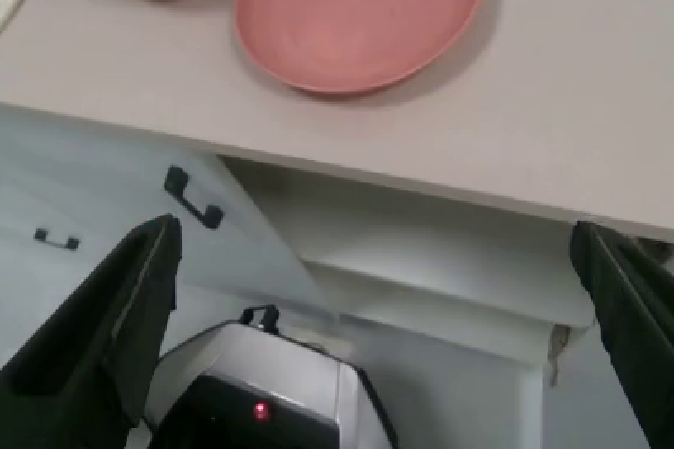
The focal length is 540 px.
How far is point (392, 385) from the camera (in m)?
1.058
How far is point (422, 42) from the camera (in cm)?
37.7
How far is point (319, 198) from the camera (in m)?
0.776
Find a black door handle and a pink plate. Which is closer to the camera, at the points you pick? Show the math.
Black door handle: at (174, 185), depth: about 49.1 cm
Pink plate: at (351, 17), depth: about 39.9 cm
Depths: 39.9 < 49.1
Answer: pink plate
